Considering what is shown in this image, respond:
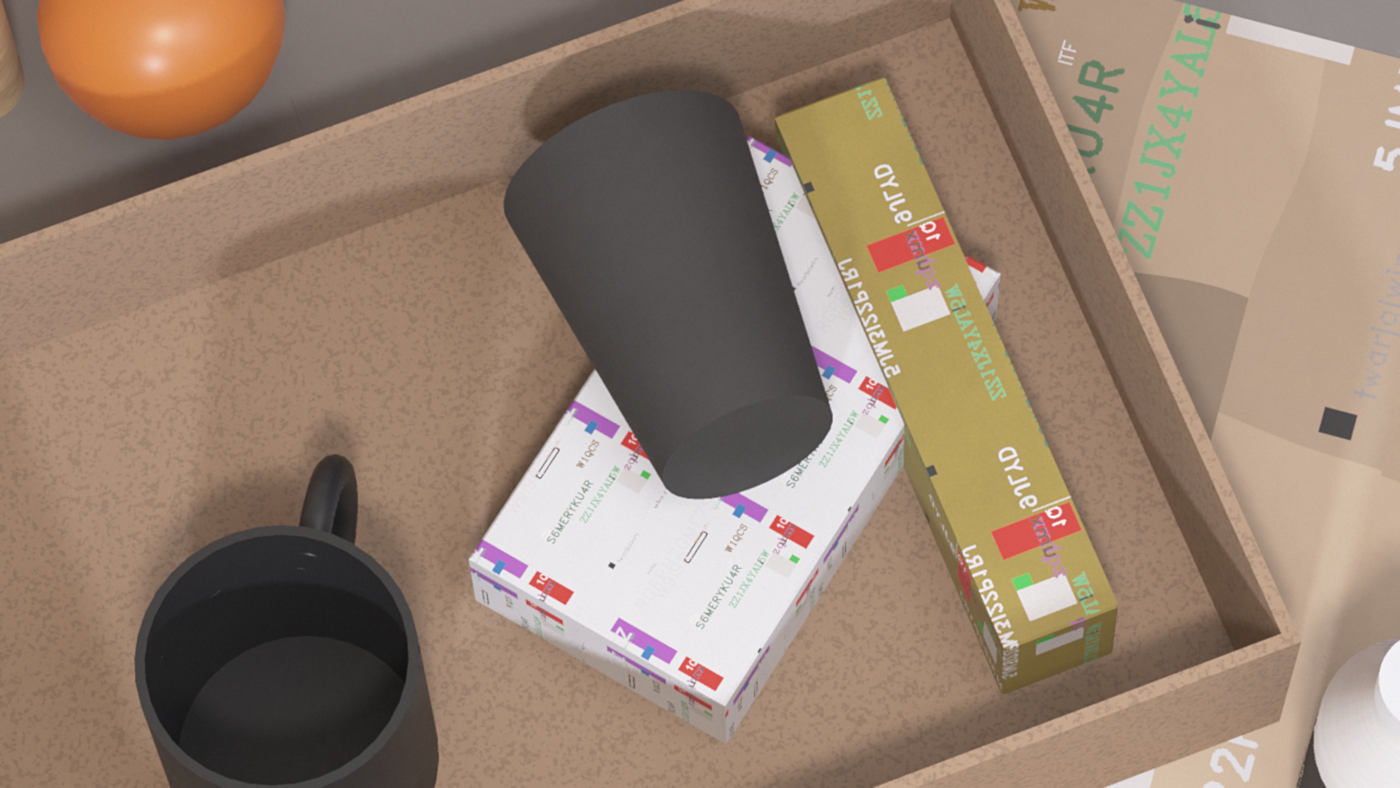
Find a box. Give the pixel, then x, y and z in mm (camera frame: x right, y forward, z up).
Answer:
(952, 392), at (77, 1623, 0)

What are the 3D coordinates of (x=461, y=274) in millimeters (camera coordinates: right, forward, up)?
(-75, 1688, 38)

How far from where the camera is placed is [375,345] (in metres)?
1.680

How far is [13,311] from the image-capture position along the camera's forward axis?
1.652 meters

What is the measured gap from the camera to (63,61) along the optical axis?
1666 millimetres

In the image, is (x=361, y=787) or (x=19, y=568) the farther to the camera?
(x=19, y=568)

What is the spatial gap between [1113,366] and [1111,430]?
0.066 ft

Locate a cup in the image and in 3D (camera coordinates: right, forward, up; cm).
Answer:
(676,287), at (-0.7, 158.5, 3.2)

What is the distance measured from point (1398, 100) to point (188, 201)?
38.9cm

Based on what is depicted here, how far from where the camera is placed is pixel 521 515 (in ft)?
5.305

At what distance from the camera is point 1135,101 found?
5.610ft

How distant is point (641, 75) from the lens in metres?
1.669

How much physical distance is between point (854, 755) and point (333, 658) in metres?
0.162

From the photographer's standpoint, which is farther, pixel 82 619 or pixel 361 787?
pixel 82 619

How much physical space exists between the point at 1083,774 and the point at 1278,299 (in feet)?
0.584

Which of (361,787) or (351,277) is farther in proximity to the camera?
(351,277)

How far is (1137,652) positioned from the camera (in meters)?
1.639

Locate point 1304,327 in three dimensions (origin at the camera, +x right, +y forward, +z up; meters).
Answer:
(0.190, 1.680, 0.021)

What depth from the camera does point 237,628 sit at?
1.619 metres
